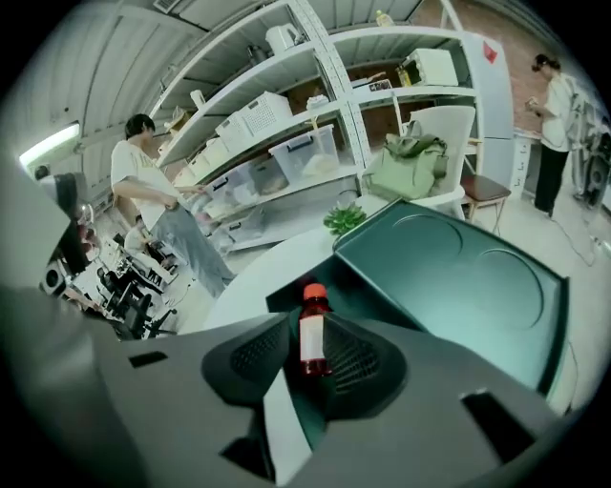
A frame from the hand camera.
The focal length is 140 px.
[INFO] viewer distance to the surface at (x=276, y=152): 816 mm
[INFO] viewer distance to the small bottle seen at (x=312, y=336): 126 mm
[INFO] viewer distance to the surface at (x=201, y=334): 54 mm
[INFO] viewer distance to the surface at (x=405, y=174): 595 mm
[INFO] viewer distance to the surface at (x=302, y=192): 1670 mm
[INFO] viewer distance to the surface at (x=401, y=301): 102 mm
